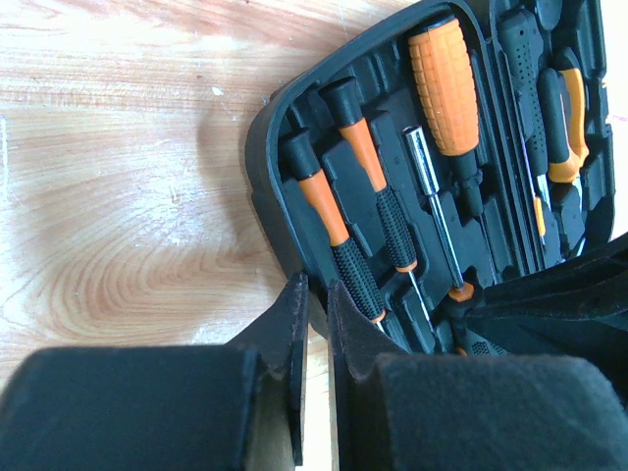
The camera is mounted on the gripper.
How far is point [122, 160] from where the picture was taken? I need it in inches.

about 4.9 inches

What depth would a depth sensor at the camera report for point [84, 309]? I need it in inches.

about 4.9 inches

Point [447, 231] is it farther from camera than point [235, 52]?

yes

Give the depth of point [480, 36] relative to the camera. I need it in inches.

about 7.4 inches

what is distance of point [77, 163] to the camera
I need it in inches.

about 4.6 inches

Point [315, 118] is how far from the camera? I need it in inches.

about 6.0 inches

Based on this photo, what's the distance between point [122, 160] and point [235, 52]? I need it in inches.

about 2.3 inches

